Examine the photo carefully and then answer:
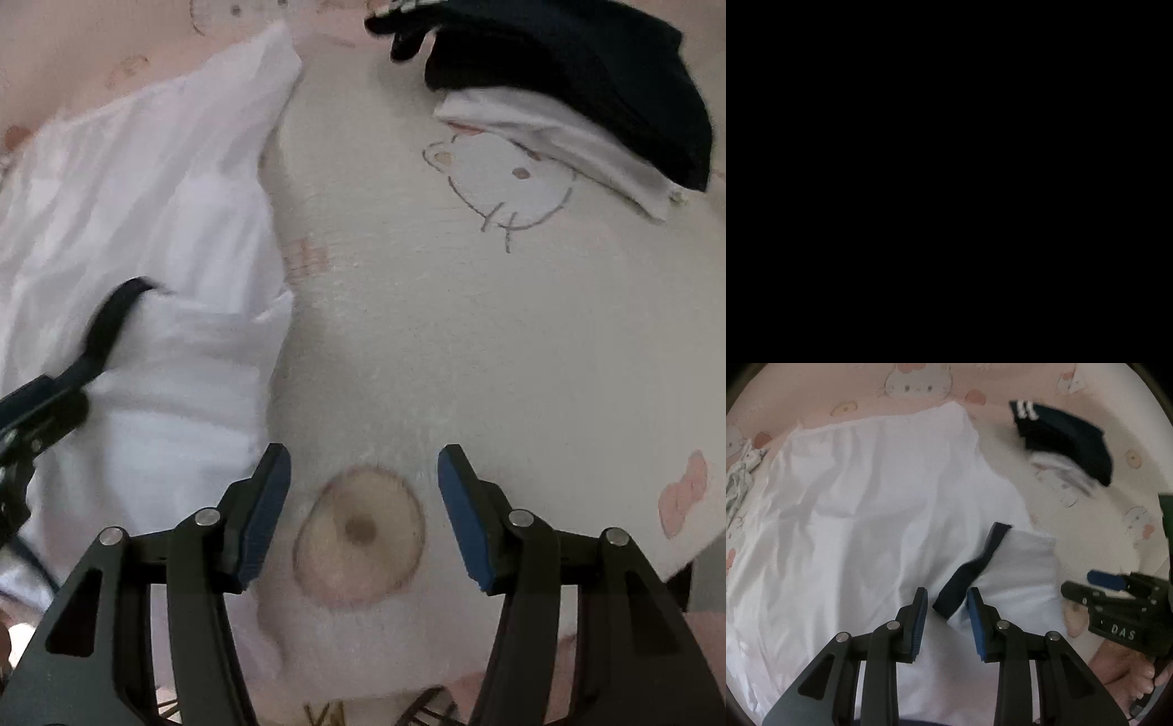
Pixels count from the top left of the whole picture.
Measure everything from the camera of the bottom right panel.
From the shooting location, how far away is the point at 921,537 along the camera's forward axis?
0.519 feet

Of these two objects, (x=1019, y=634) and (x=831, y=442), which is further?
(x=831, y=442)

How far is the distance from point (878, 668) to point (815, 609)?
0.376ft

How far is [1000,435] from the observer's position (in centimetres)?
29.9

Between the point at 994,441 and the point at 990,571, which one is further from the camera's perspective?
the point at 994,441

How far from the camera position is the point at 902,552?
154mm

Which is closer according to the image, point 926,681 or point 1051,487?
point 926,681

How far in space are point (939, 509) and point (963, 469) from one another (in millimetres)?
85

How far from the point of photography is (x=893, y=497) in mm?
178

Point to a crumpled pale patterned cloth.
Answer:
[740, 480]

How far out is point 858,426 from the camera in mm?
228

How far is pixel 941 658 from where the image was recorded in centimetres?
12.1

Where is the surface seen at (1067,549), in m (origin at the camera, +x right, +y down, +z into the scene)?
(0.174, -0.001, 0.205)

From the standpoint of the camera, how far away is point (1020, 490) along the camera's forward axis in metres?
0.230

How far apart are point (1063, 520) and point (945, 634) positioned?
0.800ft

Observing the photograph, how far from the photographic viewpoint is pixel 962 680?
11.5 centimetres

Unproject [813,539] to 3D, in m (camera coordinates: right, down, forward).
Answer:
(-0.141, -0.011, 0.141)

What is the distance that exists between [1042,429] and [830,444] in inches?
15.44

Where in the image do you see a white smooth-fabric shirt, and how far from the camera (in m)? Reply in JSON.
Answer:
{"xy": [860, 519], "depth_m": 0.158}
